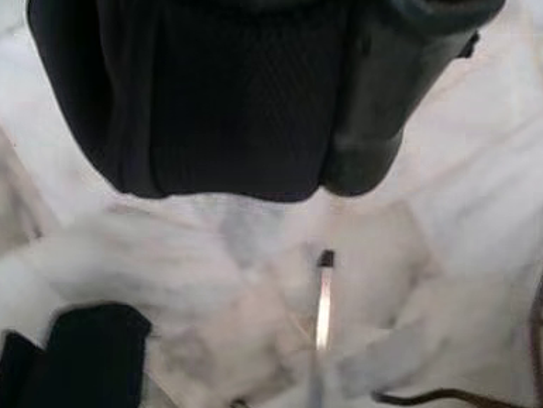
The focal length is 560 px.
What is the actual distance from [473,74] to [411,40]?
0.897m

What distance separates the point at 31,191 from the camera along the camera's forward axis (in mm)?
904

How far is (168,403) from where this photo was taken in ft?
3.955

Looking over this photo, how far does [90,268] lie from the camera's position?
0.994 m

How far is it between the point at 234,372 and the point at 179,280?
0.920ft

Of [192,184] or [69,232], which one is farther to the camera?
[69,232]

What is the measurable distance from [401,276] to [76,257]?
1.999 ft

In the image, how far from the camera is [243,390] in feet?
3.985

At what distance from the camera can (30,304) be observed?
1021 millimetres

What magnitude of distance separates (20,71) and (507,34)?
73.1 cm

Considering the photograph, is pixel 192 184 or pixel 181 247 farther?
pixel 181 247

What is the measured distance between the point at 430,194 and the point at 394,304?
10.28 inches

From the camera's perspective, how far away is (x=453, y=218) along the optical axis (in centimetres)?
104.1

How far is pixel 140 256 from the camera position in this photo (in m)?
0.991

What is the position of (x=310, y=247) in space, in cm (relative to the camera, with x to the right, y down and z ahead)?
(7.3, 8.0, 102.9)

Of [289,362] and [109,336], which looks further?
[289,362]

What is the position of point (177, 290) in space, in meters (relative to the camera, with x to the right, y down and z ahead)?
(-0.175, 0.159, 1.039)

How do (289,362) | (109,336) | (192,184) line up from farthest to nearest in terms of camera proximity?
(289,362), (109,336), (192,184)

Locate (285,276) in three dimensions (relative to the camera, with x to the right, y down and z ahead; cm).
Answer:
(2.7, 13.6, 105.6)

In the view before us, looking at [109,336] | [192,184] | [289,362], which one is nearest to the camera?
[192,184]

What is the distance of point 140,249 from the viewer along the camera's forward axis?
3.221 ft

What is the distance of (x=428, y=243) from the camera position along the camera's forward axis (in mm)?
1065

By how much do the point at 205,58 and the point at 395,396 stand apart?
4.137 feet
